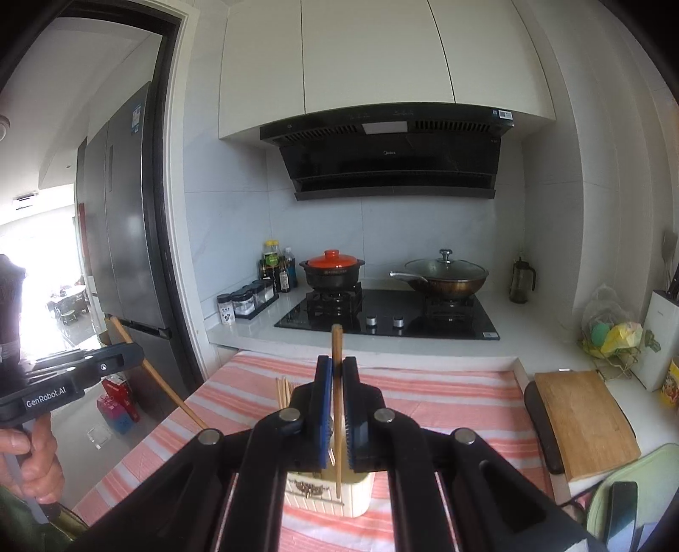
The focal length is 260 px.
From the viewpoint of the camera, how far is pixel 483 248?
1045 millimetres

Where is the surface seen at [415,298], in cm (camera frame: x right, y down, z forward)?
(33.8, 2.0, 106.6)

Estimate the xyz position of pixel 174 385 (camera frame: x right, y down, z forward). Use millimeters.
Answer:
(-767, 440, 1015)

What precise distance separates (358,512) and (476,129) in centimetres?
109.6

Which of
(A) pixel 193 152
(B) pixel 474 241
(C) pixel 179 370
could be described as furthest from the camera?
(B) pixel 474 241

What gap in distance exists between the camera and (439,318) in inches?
33.61

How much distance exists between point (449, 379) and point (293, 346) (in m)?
0.466

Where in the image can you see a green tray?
[651,480]

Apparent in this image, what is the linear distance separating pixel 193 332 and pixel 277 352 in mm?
328

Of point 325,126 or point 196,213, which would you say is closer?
point 325,126

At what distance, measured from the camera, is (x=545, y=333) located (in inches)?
25.93

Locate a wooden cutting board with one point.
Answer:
[585,419]

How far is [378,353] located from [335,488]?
454 millimetres

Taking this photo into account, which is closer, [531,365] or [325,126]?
[531,365]

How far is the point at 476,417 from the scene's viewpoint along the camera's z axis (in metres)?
0.481

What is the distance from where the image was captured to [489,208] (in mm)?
985

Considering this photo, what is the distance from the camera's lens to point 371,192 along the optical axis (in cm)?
105.0

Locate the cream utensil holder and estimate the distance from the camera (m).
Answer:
(326, 493), 0.284 m

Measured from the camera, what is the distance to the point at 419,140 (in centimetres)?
82.2

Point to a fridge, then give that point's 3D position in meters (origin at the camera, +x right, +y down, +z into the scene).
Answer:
(123, 220), at (-0.907, -0.312, 0.809)

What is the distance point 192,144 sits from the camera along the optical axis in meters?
0.716
